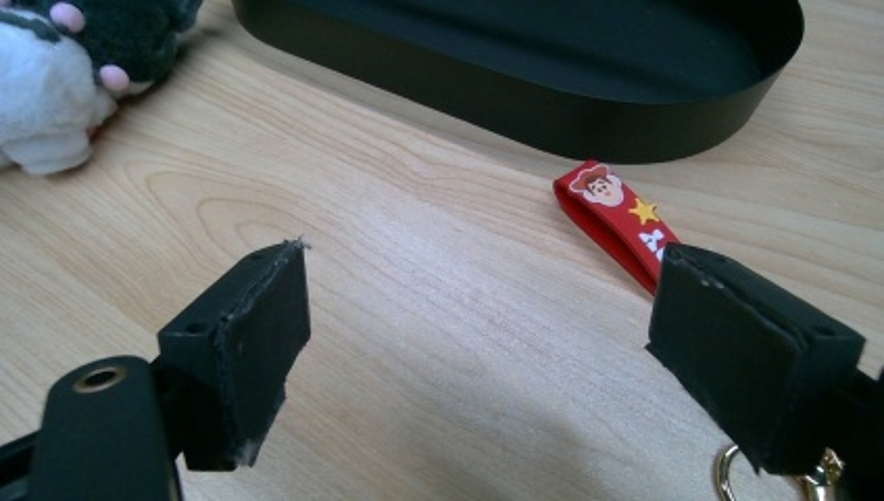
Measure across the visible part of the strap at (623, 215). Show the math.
Real span ≈ 2.0 cm
Edge pixels: (598, 243), (640, 198)
Span in the image = √((640 − 598)² + (243 − 198)²) = 62 px
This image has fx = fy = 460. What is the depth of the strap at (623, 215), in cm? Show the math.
Distance = focal length × real span ÷ span in the image = 460 × 2.0 ÷ 62 = 14.8 cm
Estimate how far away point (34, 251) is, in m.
0.164
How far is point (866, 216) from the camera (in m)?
0.165
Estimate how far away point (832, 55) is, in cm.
22.2
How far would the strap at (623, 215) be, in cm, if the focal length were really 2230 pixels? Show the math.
Distance = focal length × real span ÷ span in the image = 2230 × 2.0 ÷ 62 = 71.9 cm
